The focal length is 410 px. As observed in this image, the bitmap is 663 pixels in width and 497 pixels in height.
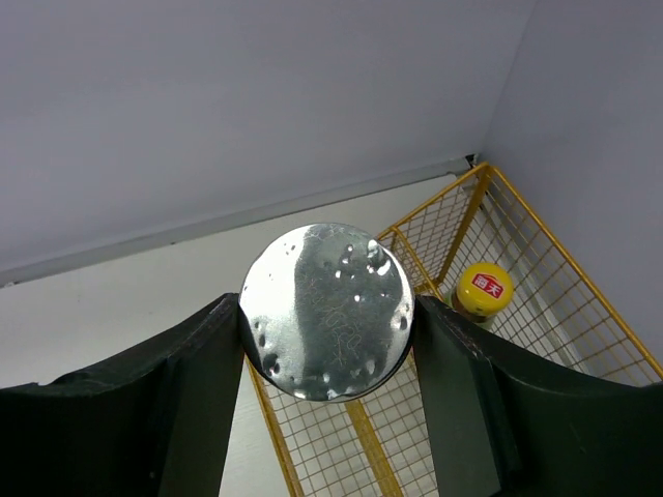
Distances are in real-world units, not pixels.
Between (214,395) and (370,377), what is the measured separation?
45 millimetres

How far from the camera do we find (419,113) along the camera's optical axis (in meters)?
0.519

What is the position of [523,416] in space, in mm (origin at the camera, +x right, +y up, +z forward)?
(30, -26, 62)

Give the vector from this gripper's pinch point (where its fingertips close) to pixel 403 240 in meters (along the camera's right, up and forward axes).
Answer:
(0.055, 0.025, 0.151)

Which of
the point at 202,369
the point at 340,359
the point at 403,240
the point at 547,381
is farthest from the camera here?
the point at 403,240

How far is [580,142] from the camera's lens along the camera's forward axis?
41.6 centimetres

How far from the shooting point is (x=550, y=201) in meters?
0.484

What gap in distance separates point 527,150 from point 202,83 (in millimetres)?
388

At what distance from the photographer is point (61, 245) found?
55.0 cm

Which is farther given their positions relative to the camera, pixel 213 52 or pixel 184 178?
pixel 184 178

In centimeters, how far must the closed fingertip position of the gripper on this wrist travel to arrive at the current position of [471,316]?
15.2

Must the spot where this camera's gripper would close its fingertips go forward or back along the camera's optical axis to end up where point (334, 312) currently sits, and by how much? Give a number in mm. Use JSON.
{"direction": "back", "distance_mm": 21}

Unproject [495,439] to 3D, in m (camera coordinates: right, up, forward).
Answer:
(0.030, -0.034, 0.072)

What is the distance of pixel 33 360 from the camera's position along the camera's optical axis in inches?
18.81

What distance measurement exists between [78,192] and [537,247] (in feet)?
1.889

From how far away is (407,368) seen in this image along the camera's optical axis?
45.1 cm

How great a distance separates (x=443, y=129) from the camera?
0.559 meters

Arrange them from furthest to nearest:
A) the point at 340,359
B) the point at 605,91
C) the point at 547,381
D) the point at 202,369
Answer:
the point at 605,91 → the point at 340,359 → the point at 202,369 → the point at 547,381

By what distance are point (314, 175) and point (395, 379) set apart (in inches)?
11.33

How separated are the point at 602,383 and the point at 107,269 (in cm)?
57.7

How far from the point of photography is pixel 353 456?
0.409 m

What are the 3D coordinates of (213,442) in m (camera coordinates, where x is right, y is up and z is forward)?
(-0.031, -0.052, 0.109)

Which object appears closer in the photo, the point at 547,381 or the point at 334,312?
the point at 547,381

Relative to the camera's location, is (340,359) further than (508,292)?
No

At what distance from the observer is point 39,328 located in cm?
49.8

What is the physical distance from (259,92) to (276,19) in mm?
80

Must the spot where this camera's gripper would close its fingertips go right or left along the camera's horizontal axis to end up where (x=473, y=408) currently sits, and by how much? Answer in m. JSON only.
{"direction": "right", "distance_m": 0.030}
